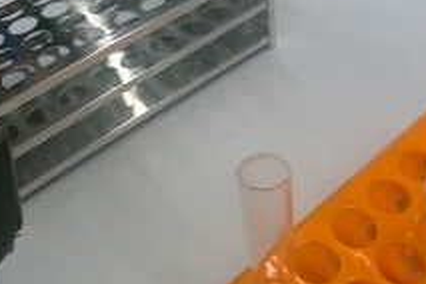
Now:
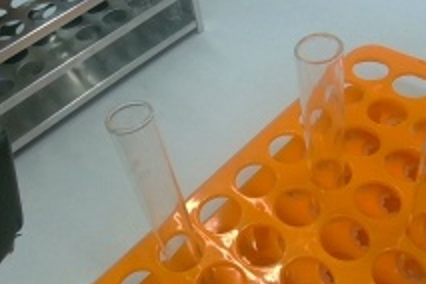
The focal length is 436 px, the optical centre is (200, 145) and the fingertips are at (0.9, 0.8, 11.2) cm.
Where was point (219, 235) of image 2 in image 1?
out of view
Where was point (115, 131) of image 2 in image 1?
[246, 184]
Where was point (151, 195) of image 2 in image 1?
[261, 242]
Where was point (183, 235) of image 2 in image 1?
out of view
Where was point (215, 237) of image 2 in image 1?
out of view
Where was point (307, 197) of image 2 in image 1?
[411, 253]
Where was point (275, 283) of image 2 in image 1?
out of view
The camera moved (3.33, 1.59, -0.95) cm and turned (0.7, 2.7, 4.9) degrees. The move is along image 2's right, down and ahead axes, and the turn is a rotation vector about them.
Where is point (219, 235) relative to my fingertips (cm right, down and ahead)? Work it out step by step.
Same point in image 1: out of view, so can't triangulate
Depth by eye ≈ 17.5 cm
Right of the camera = (x − centre x) × depth / focal length = (219 − 200) × 17.5 / 436 = 0.8 cm
Down from the camera = (y − centre y) × depth / focal length = (235 − 145) × 17.5 / 436 = 3.6 cm
Offset = (right, down, depth) − fingertips = (0.8, 3.6, 17.5) − (0.9, 0.8, 11.2) = (-0.1, 2.8, 6.3) cm
If I closed now, would that point be between the fingertips? no
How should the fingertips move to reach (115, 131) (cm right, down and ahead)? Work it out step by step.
Same point in image 1: (246, 184)
Lens distortion: small
Corrected for the turn = (246, 184) rotated by (-0.7, -2.7, -4.9) degrees = (229, 186)
Shift in x = 229 − 115 = 114 px
Pixels from centre = 229 − 200 = 29 px
Depth = (focal length × move right − pixels from centre × move ahead) / shift = (436 × 3.33 − 29 × (-0.95)) / 114 = (1451.88 − (-27.55)) / 114 = 1479.43 / 114 = 13.0 cm
Right of the camera = (x − centre x) × depth / focal length = (115 − 200) × 13.0 / 436 = -2.5 cm
Down from the camera = (y − centre y) × depth / focal length = (131 − 145) × 13.0 / 436 = -0.4 cm
Offset = (right, down, depth) − fingertips = (-2.5, -0.4, 13.0) − (0.9, 0.8, 11.2) = (-3.4, -1.2, 1.8) cm
If I closed now, would that point be between the fingertips? no
